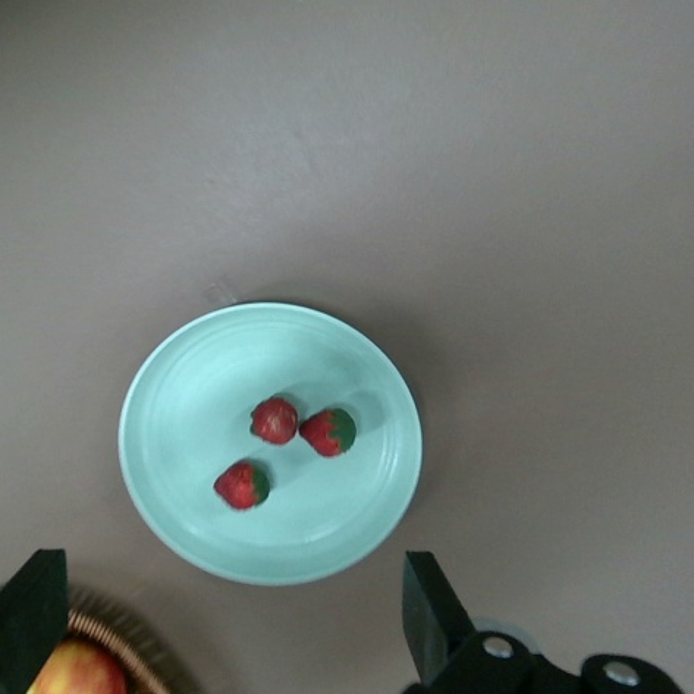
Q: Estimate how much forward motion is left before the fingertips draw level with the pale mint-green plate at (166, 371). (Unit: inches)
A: 8 in in the pointing direction.
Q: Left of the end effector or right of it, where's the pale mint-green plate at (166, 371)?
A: My answer: left.
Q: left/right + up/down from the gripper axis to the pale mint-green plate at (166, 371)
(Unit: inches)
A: Move the gripper 2 in left and 1 in up.
